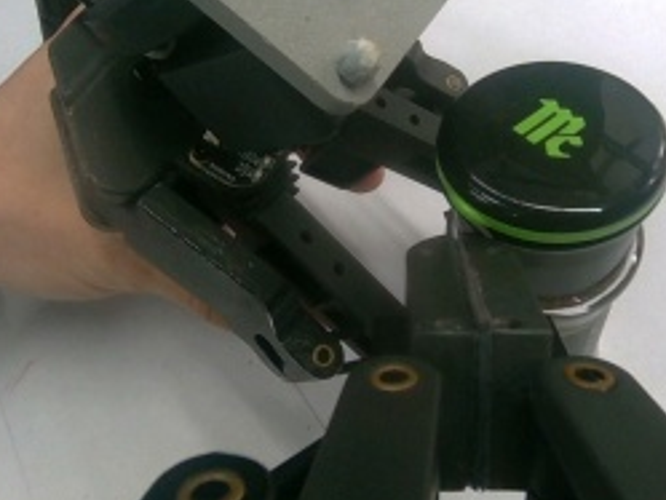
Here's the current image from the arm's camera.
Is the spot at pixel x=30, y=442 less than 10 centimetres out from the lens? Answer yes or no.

No

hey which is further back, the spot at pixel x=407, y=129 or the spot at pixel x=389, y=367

Between the spot at pixel x=407, y=129 and the spot at pixel x=389, y=367, the one lying at greater depth is the spot at pixel x=407, y=129.

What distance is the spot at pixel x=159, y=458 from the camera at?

Seen from the camera, the spot at pixel x=159, y=458 lies at a depth of 19.9 centimetres.

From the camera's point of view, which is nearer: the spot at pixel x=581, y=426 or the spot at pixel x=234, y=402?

Comparing the spot at pixel x=581, y=426 and the spot at pixel x=234, y=402, the smaller distance from the camera belongs to the spot at pixel x=581, y=426.

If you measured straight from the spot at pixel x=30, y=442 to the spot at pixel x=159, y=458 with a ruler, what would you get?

distance from the spot at pixel x=30, y=442 to the spot at pixel x=159, y=458 is roughly 4.9 centimetres

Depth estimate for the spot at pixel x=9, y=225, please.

Measured from the camera, the spot at pixel x=9, y=225 is 16.1 centimetres away.

